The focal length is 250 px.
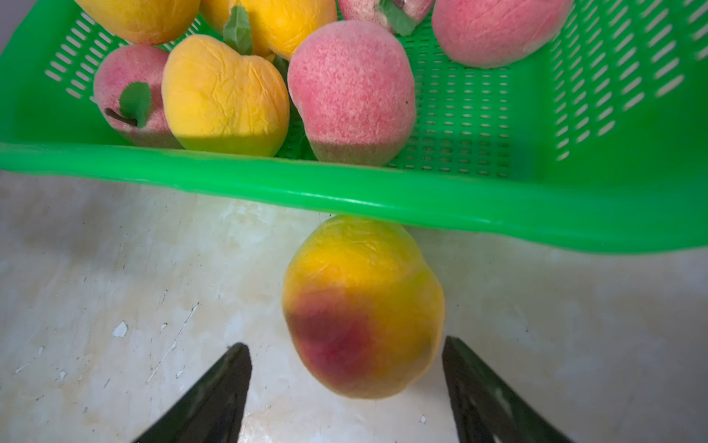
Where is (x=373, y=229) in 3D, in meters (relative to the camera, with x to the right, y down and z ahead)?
(0.012, 0.006, 0.110)

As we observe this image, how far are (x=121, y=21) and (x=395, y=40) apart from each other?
0.179m

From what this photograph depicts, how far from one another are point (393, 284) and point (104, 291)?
0.821 ft

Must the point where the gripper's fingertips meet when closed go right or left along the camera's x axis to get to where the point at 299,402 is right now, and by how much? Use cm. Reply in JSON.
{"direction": "left", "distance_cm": 2.9}

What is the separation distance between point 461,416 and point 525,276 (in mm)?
93

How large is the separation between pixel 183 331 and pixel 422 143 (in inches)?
8.52

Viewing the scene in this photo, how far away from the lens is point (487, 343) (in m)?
0.137

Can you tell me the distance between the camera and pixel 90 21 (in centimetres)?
19.1

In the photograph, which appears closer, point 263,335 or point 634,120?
point 634,120

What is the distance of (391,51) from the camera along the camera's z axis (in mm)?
131

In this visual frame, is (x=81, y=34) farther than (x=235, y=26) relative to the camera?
Yes

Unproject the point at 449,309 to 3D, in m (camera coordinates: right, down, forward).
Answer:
(0.061, 0.052, 0.146)

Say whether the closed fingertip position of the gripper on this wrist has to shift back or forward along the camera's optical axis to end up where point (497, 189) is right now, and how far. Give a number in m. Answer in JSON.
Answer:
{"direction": "back", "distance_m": 0.026}

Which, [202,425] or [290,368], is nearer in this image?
[202,425]

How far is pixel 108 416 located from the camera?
17.5 centimetres

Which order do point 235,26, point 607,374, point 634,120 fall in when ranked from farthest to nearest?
1. point 235,26
2. point 607,374
3. point 634,120

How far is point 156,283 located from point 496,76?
0.302 metres

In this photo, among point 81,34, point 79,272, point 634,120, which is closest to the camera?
point 634,120

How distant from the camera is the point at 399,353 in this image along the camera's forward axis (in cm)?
9.4

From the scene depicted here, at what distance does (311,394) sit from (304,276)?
0.092 meters

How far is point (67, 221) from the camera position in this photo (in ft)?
0.801

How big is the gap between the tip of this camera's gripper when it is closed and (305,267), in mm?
36

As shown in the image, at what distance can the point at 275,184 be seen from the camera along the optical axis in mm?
85

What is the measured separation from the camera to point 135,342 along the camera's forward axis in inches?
7.41

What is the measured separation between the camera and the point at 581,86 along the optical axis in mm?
133

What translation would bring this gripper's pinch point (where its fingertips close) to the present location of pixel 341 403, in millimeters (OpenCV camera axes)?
(-3, 53, 51)

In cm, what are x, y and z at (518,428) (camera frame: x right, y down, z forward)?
(4.1, 4.7, 5.8)
